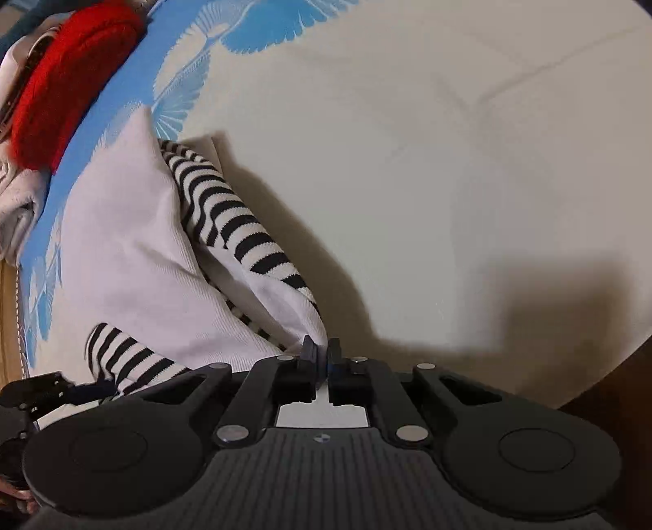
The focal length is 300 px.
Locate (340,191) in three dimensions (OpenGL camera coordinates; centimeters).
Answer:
(1.5, 6.0, -22.2)

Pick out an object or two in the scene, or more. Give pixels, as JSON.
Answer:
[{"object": "folded red garment", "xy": [65, 77]}]

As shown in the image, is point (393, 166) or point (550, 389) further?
point (393, 166)

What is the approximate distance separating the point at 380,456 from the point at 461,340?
0.481ft

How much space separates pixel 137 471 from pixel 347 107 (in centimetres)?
26.1

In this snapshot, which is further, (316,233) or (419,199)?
(316,233)

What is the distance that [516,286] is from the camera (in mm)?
163

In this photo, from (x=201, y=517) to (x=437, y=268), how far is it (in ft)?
0.602

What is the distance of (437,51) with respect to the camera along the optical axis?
19.6cm

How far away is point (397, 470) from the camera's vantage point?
0.046 m

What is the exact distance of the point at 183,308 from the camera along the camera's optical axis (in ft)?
0.626

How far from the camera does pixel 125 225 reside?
242 millimetres

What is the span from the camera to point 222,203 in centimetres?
22.1

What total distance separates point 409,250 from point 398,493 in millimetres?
170

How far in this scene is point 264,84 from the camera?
27.3 cm

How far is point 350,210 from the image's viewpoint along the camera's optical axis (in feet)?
0.713

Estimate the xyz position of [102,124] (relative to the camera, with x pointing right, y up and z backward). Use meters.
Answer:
(-0.502, 0.342, -0.516)

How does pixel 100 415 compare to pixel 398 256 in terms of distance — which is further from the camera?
pixel 398 256
